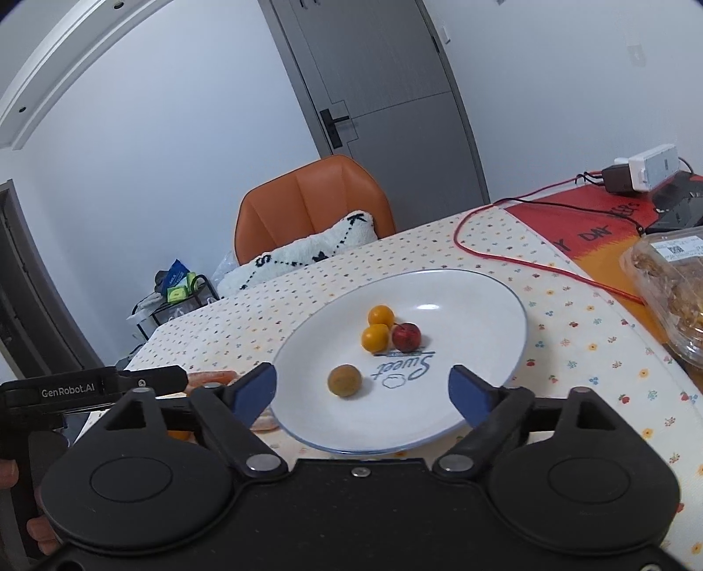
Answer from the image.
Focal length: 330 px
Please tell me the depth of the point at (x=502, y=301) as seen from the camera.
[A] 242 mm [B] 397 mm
[A]
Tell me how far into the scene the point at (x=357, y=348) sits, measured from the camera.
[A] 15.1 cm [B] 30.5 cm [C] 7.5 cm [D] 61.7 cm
[B]
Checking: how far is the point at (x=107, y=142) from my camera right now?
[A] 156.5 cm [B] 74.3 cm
[A]
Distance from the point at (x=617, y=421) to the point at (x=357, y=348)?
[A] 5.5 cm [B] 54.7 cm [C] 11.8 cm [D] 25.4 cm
[D]
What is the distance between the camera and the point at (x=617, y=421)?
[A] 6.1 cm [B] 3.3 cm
[A]
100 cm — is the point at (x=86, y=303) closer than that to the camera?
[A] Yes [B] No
[B]
